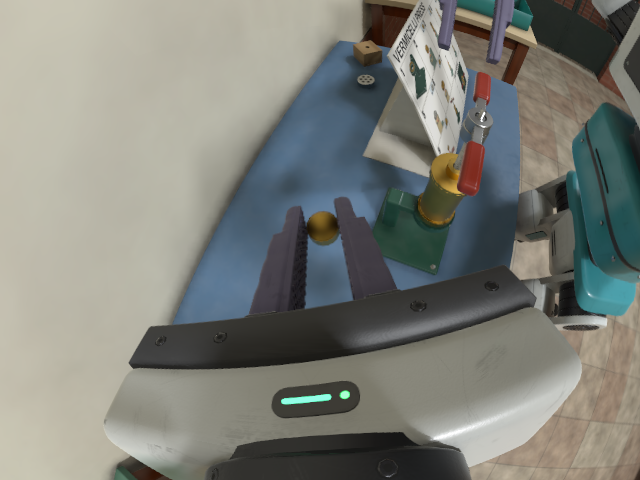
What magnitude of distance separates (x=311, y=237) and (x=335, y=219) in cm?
2.3

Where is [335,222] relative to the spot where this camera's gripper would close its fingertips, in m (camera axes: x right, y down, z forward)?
(0.011, 0.005, -0.005)

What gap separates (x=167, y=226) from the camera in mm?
432

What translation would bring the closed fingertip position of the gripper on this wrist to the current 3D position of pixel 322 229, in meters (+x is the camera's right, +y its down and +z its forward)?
(0.001, 0.011, -0.009)

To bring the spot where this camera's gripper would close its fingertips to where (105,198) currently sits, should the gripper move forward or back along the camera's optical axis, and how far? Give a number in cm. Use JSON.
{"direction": "forward", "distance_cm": 8.5}

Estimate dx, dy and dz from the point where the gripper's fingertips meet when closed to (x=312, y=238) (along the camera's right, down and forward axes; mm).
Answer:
(-6, 17, -4)

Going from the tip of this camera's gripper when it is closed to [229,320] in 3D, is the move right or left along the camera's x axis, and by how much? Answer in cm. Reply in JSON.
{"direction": "left", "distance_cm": 3.0}

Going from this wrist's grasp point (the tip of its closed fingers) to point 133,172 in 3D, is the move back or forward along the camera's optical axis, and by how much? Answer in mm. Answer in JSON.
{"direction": "forward", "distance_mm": 118}

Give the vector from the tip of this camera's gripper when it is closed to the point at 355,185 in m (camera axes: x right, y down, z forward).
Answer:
(0.072, -0.093, 0.336)

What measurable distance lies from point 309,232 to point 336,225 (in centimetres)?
2.1

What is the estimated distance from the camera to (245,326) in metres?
0.078

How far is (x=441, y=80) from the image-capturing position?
0.451 metres

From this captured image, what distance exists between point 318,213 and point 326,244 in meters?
0.025

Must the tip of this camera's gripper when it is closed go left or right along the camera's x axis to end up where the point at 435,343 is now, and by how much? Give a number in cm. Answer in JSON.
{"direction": "right", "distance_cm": 2.7}

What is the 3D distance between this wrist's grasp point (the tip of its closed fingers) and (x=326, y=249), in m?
0.302

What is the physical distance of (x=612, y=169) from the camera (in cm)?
21.2

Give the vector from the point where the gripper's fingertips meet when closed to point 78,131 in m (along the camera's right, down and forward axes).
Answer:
(-0.292, -0.113, 0.010)

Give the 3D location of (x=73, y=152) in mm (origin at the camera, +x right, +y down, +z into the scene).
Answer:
(-300, -106, 222)

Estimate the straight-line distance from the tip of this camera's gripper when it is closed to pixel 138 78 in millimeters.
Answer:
324

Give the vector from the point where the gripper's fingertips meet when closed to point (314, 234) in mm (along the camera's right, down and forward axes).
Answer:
(-5, 14, -7)
